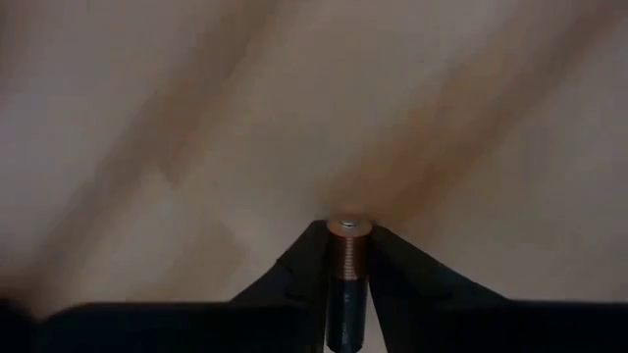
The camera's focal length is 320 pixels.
gripper-frame vertical shift to the battery at <348, 265>: 0.001m down
the battery at <348, 265> camera depth: 0.095m
